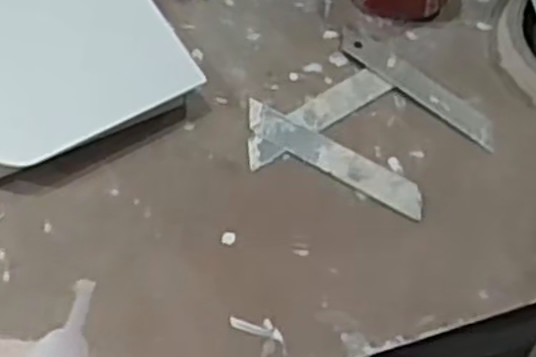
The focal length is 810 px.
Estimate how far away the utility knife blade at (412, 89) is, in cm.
44.2
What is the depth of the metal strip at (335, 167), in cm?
41.6
